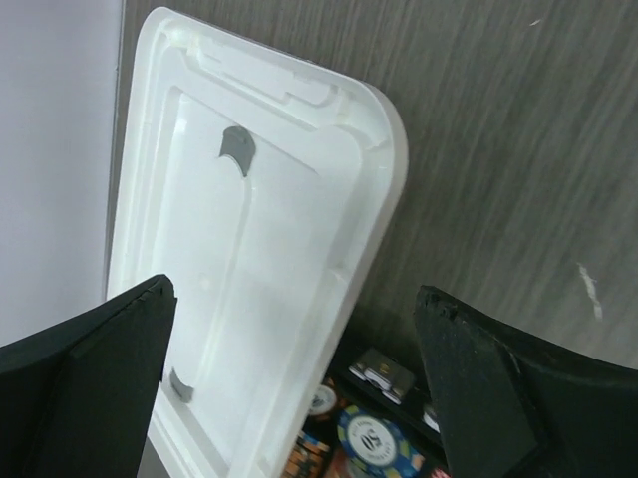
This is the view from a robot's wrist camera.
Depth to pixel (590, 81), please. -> Maybe 169 mm.
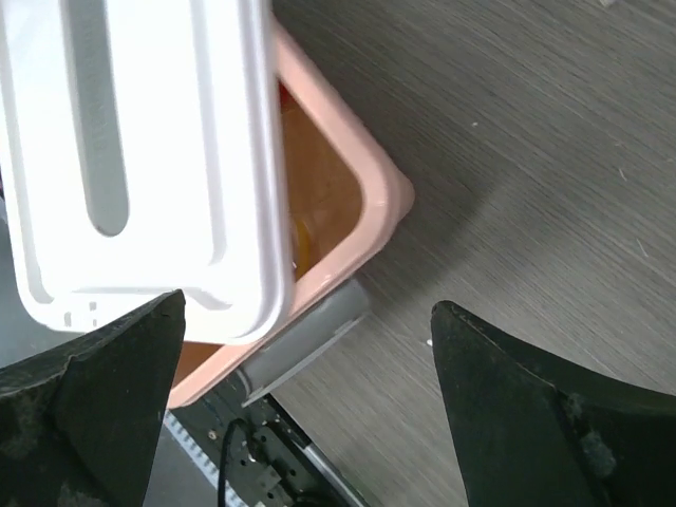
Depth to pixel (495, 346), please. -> Maybe 102 mm.
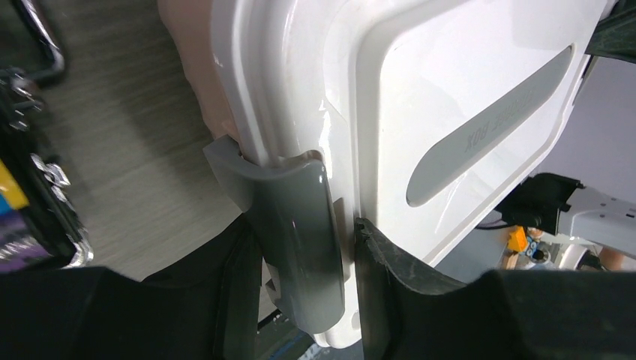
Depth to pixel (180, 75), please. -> Maybe 219 mm.
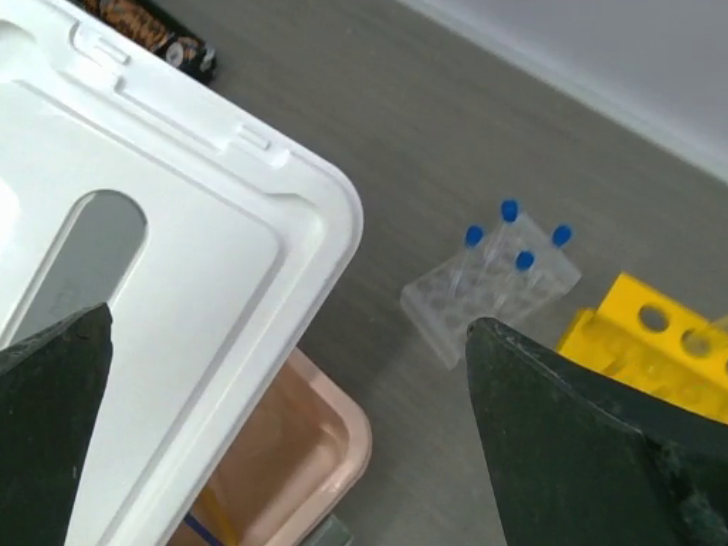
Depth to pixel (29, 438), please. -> Maybe 101 mm.
